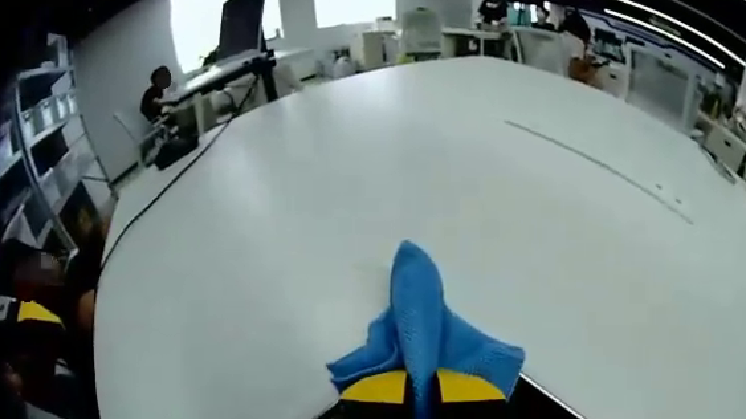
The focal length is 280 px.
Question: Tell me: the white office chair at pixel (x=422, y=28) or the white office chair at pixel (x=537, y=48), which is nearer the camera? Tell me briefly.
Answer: the white office chair at pixel (x=537, y=48)

